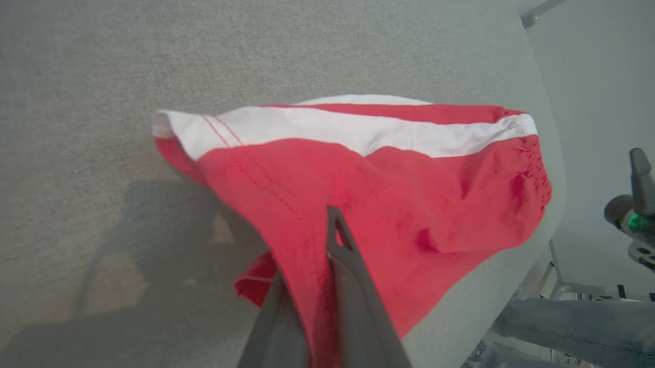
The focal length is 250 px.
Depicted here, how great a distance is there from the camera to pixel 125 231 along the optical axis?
0.115 meters

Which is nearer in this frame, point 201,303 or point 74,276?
point 74,276

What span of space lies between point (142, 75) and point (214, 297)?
4.86 inches

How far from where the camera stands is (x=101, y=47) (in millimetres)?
119

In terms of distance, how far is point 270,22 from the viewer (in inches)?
6.99

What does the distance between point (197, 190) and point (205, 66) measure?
0.247ft

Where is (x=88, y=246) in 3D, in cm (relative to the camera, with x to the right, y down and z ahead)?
(-10.6, 2.2, 10.6)

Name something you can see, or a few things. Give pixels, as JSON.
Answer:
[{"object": "leg-hem", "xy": [179, 128]}]

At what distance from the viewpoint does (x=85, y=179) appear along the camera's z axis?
0.356 ft

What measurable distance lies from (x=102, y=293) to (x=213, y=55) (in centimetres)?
14.0

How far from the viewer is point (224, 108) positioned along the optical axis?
149 millimetres

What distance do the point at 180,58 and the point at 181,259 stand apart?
4.42 inches

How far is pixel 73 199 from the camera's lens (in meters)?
0.106

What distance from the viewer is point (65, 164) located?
0.105 m

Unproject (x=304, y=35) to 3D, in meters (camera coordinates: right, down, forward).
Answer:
(-0.018, -0.126, 0.193)

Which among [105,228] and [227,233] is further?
[227,233]

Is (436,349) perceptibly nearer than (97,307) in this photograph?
No

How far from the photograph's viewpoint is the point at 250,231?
149 mm
